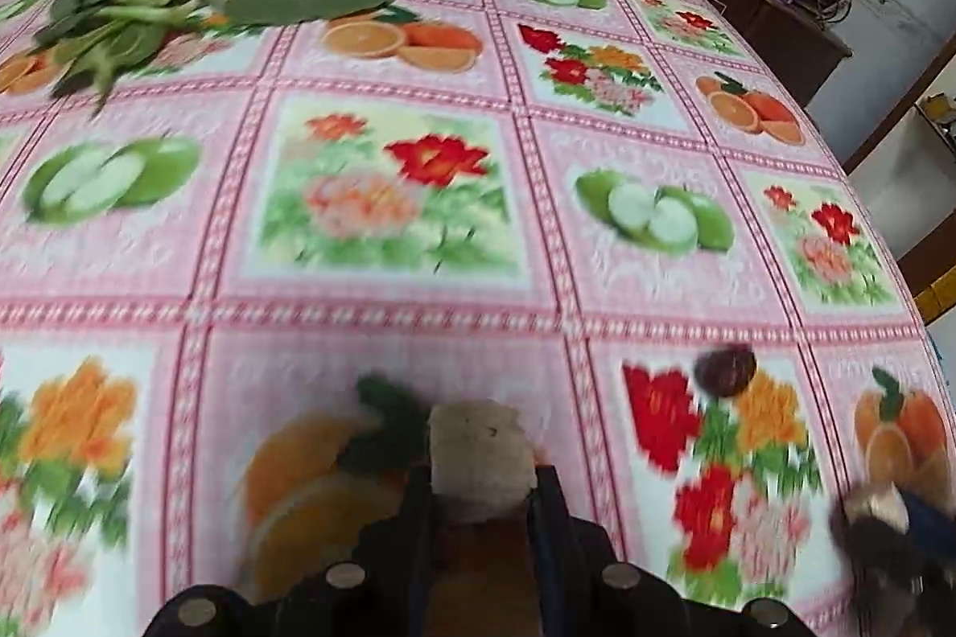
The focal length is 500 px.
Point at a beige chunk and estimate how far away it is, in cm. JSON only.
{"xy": [480, 450], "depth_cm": 11.0}
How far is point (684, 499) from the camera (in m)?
0.15
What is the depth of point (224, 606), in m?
0.06
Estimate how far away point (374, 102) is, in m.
0.20
